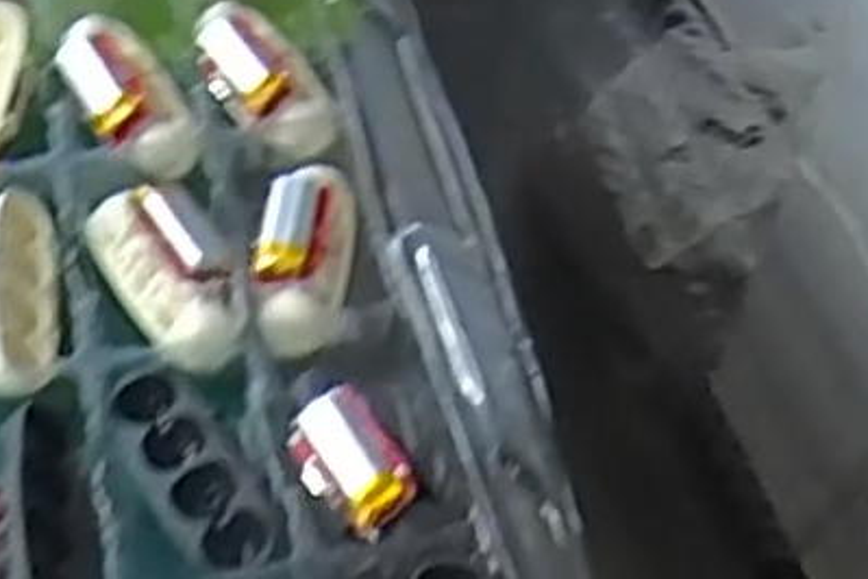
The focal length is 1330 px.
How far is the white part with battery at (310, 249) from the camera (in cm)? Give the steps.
Opposite edges: (315, 165), (289, 359)
True span ≈ 5.7 cm
Span in pixels = √((315 - 289)² + (359 - 165)²) = 196 px
Distance from the camera = focal length × true span / span in pixels = 1330 × 5.7 / 196 = 38.7 cm
